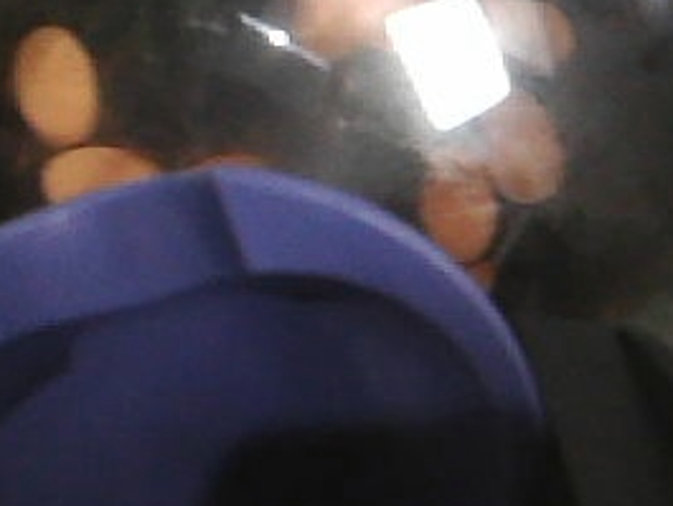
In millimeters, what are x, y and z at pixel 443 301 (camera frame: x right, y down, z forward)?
(8, 3, 92)

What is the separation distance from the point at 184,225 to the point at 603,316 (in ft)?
0.352

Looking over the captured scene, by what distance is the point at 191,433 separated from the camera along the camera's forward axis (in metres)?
0.096

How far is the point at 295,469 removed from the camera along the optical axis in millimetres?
98

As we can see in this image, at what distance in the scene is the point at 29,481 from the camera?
0.313ft

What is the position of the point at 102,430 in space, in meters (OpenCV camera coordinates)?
(-0.018, 0.013, 0.095)

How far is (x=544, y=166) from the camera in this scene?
7.03 inches

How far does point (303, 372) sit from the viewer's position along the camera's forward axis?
9.5cm

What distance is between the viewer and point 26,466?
0.095 meters

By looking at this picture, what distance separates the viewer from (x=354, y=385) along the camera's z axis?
0.315ft

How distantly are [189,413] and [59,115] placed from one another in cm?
8.8

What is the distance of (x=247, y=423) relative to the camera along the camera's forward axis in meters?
0.097

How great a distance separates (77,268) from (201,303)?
0.010 meters

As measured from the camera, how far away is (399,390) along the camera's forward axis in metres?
0.096

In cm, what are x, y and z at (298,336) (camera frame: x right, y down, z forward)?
(-0.3, 0.6, 9.4)
